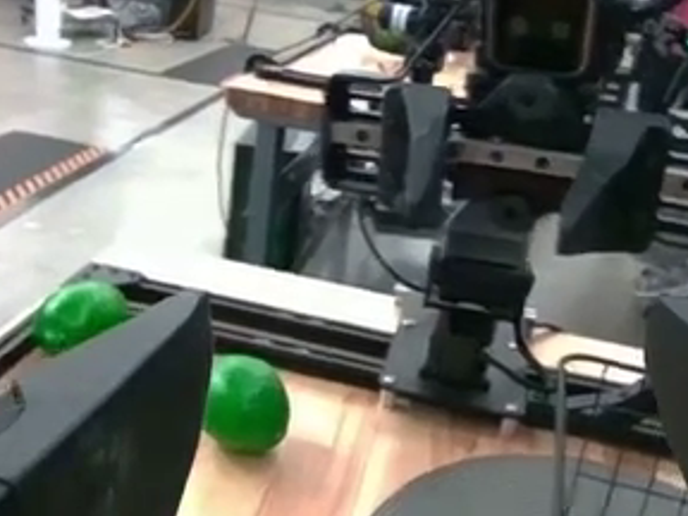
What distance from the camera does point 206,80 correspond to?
16.358ft

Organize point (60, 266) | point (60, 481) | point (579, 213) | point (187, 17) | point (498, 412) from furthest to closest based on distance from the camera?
1. point (187, 17)
2. point (60, 266)
3. point (498, 412)
4. point (579, 213)
5. point (60, 481)

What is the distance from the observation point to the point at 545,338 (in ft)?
2.51

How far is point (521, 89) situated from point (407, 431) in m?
0.37

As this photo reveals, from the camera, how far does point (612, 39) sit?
37.0 cm

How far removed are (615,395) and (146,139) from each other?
3453 mm

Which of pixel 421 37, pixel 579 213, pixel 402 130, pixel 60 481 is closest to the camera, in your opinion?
pixel 60 481

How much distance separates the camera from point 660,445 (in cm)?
66.2

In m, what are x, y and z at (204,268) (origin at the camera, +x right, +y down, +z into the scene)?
(-0.150, 0.010, 0.848)

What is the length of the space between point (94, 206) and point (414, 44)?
182.0 cm

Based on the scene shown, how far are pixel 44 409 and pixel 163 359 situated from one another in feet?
0.06

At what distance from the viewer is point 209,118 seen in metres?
4.29

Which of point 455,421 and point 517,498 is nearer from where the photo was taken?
point 517,498

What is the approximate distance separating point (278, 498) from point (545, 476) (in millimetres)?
213

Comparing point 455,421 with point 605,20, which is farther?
point 455,421

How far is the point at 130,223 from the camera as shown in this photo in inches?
116.31

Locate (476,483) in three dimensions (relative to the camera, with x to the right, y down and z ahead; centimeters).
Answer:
(10.2, 17.2, 60.4)

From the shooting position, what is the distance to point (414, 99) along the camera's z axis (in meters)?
0.36

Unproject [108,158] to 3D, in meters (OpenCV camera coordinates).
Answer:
(-1.065, -0.454, 3.531)

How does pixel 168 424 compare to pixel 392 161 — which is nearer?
pixel 168 424

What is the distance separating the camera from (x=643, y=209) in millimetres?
333

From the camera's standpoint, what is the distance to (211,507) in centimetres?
55.3
